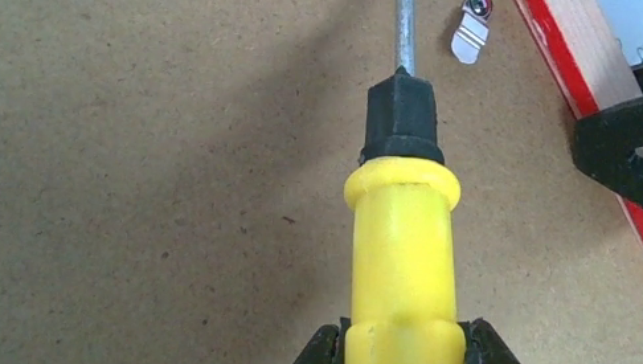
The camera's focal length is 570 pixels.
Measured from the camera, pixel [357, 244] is 90 mm away.
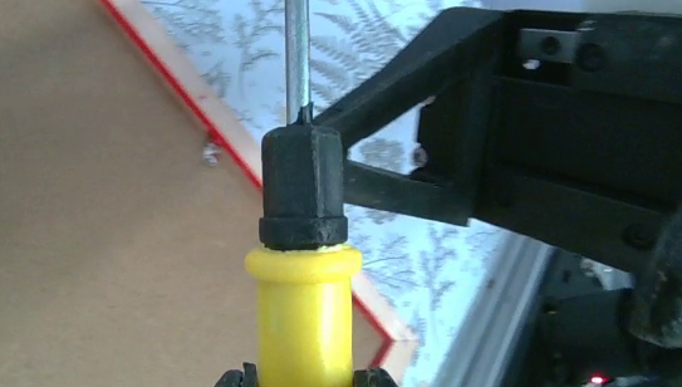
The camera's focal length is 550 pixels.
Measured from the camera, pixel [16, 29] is 240 mm away.
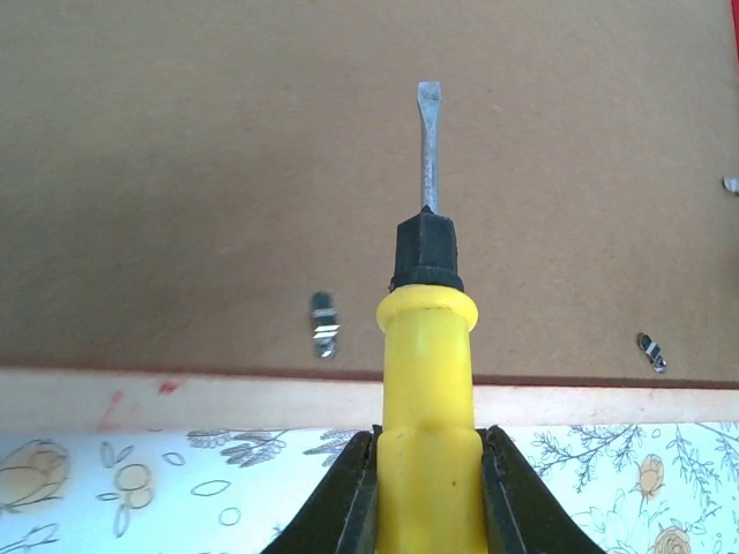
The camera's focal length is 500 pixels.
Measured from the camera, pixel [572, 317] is 215 mm away.
